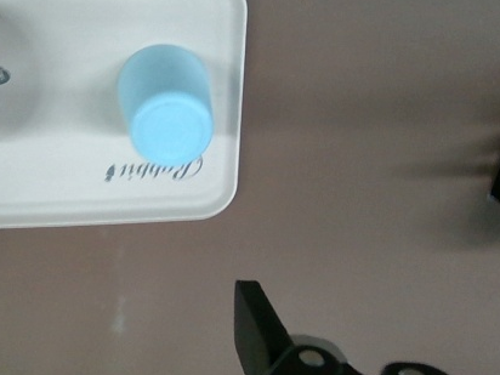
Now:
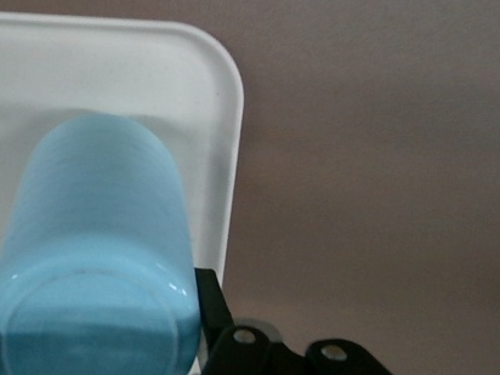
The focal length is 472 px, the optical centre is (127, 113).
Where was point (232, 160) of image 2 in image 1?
[244, 46]
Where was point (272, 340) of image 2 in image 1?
on the gripper
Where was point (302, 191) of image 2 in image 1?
[287, 60]
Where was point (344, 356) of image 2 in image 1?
on the gripper
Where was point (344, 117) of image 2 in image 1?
[310, 14]
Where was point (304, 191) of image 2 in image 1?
[288, 60]
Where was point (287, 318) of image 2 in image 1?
[282, 137]
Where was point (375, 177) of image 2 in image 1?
[331, 49]
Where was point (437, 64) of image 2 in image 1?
out of view
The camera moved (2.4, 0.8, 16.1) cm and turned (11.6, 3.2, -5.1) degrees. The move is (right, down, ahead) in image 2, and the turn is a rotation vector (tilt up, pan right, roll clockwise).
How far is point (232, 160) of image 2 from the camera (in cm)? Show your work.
Match in image 1: (244, 46)
Lens distortion: small
Without the rotation = (244, 46) rotated by (-11.6, -3.2, 5.1) degrees = (217, 151)
Shift in x = 217 - 232 = -15 px
Pixels from centre = 217 - 127 = 90 px
Depth = (focal length * move right - pixels from centre * move ahead) / shift = (472 * 2.4 - 90 * 16.1) / (-15) = (1132.8 - 1449) / (-15) = -316.2 / (-15) = 21.1 cm
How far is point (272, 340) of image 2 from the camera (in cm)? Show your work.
Match in image 1: it moves with the camera, so can't triangulate
Depth ≈ 11.2 cm
